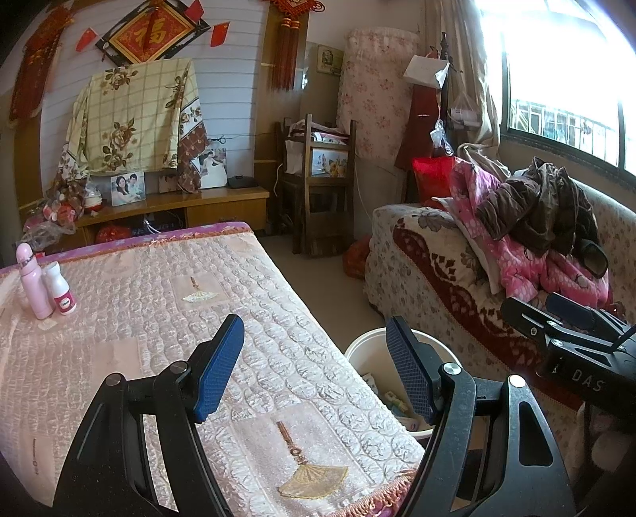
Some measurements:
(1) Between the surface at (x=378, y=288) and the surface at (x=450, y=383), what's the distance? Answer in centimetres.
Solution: 102.8 centimetres.
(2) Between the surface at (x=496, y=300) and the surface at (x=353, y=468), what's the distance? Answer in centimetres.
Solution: 61.2 centimetres.
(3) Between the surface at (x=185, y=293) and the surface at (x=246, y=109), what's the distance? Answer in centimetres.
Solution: 155.9 centimetres.
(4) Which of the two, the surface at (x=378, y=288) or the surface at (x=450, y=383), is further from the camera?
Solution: The surface at (x=378, y=288).
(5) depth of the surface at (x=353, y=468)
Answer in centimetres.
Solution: 18.5 centimetres.
